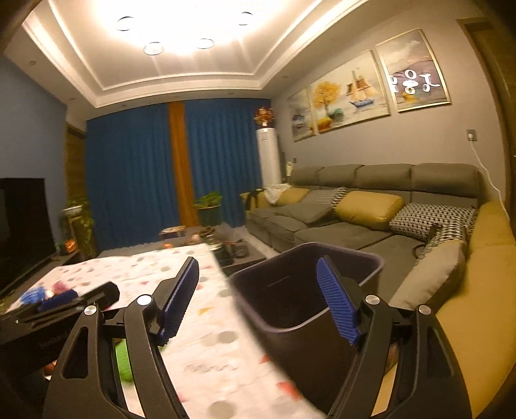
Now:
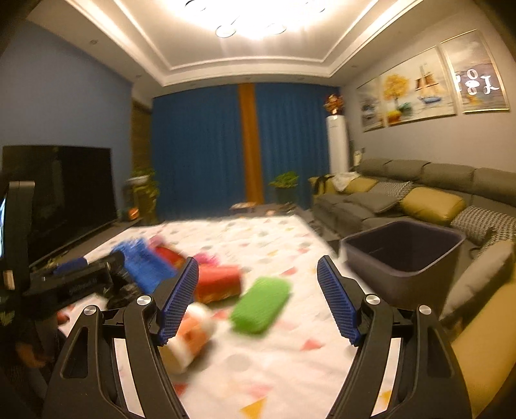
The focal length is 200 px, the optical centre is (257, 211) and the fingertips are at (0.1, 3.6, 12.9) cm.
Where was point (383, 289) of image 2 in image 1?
[270, 341]
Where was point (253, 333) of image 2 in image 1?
[128, 380]
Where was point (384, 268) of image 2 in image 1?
[260, 321]
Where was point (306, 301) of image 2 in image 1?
[181, 350]
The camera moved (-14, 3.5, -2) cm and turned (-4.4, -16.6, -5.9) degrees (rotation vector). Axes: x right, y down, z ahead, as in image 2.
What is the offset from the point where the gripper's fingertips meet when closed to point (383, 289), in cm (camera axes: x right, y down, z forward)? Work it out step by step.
Same point in image 1: (270, 341)
Lens distortion: too large to triangulate
Depth by eye ≈ 25.4 cm
Right of the camera ≈ 20.1 cm
Down from the camera ≈ 12.5 cm
From the fingertips = (right, down, depth) − fingertips = (20.1, 12.5, 25.4) − (0.1, 3.6, 12.9) = (20.0, 8.9, 12.5) cm
Is that point where the fingertips would close? no
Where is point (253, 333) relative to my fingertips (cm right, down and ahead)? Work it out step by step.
Same point in image 1: (128, 380)
Lens distortion: too large to triangulate
Depth by eye ≈ 23.4 cm
Right of the camera ≈ -0.5 cm
Down from the camera ≈ 16.6 cm
From the fingertips = (right, down, depth) − fingertips = (-0.5, 16.6, 23.4) − (0.1, 3.6, 12.9) = (-0.6, 13.0, 10.5) cm
Is that point where the fingertips would close? no
